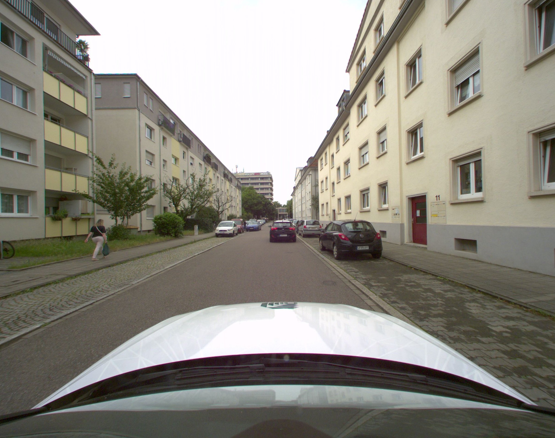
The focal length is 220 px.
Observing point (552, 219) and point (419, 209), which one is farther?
point (419, 209)

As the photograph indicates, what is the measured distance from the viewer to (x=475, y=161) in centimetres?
704

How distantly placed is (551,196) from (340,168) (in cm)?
1702

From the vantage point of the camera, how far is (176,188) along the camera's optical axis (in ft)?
96.0

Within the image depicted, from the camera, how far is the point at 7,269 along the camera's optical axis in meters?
6.96

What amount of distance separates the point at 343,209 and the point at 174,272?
17.1 metres

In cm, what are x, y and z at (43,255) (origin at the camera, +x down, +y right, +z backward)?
(152, -976, -929)

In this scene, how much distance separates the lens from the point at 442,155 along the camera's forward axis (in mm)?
8182

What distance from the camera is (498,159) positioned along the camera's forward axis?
6.13 meters

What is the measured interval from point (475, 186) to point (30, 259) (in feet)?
52.8

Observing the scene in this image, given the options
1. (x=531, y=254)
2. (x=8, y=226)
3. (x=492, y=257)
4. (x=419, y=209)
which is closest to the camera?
(x=531, y=254)

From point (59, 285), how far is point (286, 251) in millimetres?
7781

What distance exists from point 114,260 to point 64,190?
913cm

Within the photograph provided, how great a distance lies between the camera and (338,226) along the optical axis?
851cm

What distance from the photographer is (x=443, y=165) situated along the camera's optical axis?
8118mm

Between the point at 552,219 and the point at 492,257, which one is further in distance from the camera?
the point at 492,257

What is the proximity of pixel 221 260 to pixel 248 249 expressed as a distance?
9.24 feet

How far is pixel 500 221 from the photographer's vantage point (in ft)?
20.1

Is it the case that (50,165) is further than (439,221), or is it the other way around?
(50,165)

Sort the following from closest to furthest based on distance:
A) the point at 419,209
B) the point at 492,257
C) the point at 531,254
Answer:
the point at 531,254, the point at 492,257, the point at 419,209

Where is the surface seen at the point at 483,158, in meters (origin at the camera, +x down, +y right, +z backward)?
(-1.74, 5.98, -6.57)

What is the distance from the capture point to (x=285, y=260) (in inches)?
329

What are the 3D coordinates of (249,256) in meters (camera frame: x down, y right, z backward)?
(1.53, -1.14, -9.22)
